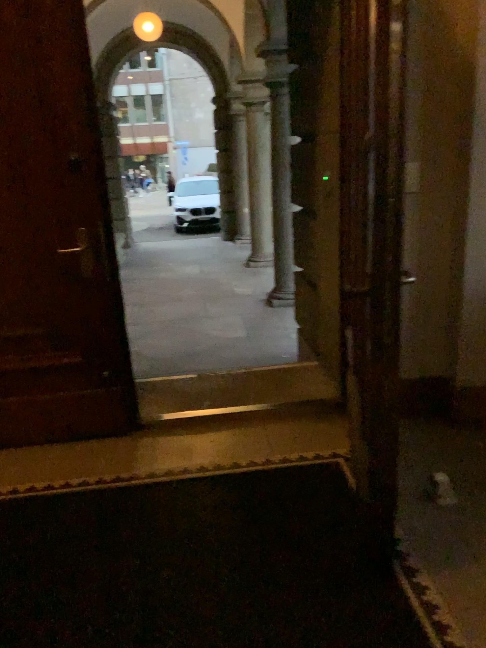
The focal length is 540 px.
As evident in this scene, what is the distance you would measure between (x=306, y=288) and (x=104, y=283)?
170 centimetres

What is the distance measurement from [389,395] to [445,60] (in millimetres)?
1660

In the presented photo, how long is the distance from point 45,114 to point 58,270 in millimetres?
726

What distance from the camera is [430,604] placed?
1.71 meters

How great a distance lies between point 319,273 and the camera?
10.8ft

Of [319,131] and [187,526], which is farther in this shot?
[319,131]

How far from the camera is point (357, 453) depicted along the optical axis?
194cm

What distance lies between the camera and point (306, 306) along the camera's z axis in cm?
395

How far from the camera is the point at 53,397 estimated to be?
2818 millimetres

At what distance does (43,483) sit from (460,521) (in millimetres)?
1828

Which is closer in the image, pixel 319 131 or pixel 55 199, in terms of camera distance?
pixel 55 199

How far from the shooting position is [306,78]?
3.49m

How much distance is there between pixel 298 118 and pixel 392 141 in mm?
2472

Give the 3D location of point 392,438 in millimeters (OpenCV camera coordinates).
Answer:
(491, 395, 1748)

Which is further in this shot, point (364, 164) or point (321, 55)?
point (321, 55)

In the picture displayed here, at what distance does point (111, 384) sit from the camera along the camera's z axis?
112 inches

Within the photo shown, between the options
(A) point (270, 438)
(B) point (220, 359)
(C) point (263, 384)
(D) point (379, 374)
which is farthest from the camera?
(B) point (220, 359)

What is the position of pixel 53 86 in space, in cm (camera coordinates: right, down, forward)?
(-84, -103, 239)

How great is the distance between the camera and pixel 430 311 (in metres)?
2.81

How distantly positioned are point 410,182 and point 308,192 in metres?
1.01

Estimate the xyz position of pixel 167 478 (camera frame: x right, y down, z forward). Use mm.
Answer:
(-347, 750, 2484)

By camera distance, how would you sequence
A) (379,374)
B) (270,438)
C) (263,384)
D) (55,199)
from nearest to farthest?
1. (379,374)
2. (55,199)
3. (270,438)
4. (263,384)

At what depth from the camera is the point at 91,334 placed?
9.01 ft
